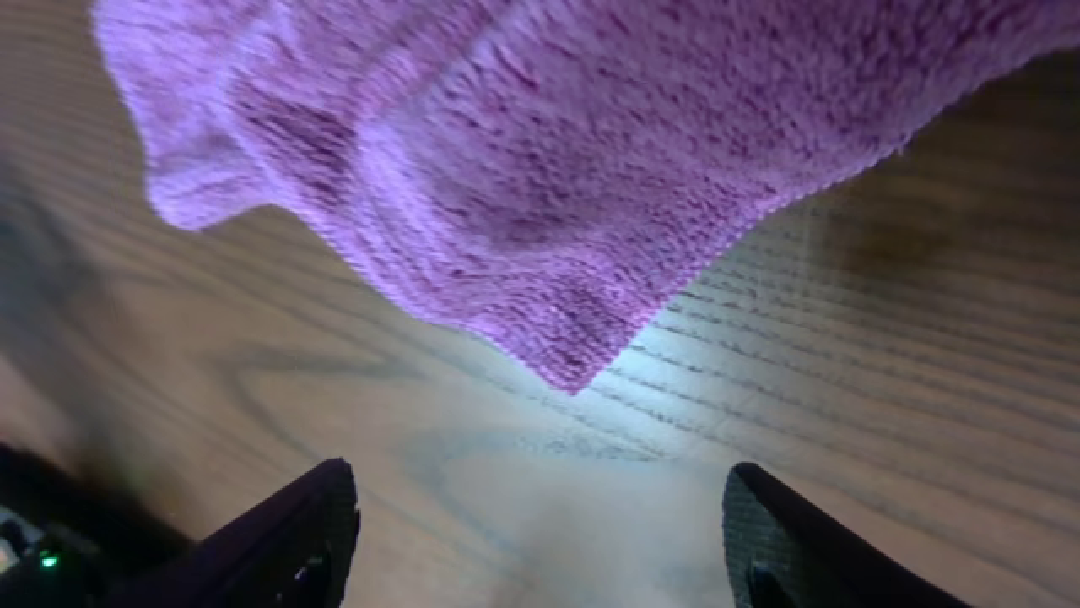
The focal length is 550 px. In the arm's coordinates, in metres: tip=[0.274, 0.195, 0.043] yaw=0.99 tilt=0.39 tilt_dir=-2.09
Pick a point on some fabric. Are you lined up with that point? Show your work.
Fabric: at (571, 321)
Where the gripper would land: (613, 358)
Gap right in the image ≈ -0.010 m
Gap up in the image ≈ 0.009 m
Image right, in the arm's axes = (cos(yaw), sin(yaw)) = (cos(0.99), sin(0.99)) = (0.549, 0.836)
Image up, in the arm's axes = (-sin(yaw), cos(yaw)) = (-0.836, 0.549)
Move = gap right · image right + gap up · image up = -0.010 · (0.549, 0.836) + 0.009 · (-0.836, 0.549) = (-0.013, -0.003) m
New position = tip + move = (0.274, 0.195) + (-0.013, -0.003) = (0.261, 0.192) m
Distance to move = √((-0.013)² + (-0.003)²) = 0.013 m
Lined up (within 0.02 m)? 0.013 < 0.02, so yes
